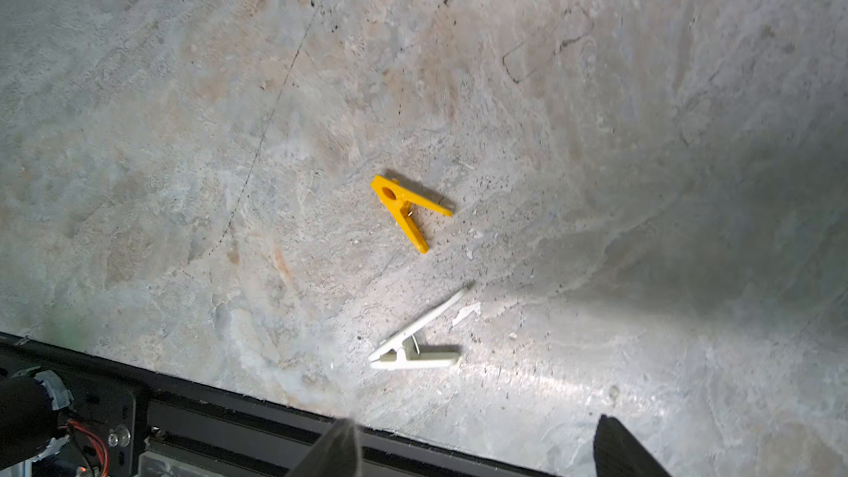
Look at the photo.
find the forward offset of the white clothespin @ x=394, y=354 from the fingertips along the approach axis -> Around 110 mm
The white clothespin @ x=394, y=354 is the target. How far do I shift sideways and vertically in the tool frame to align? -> 50 mm to the left; 77 mm down
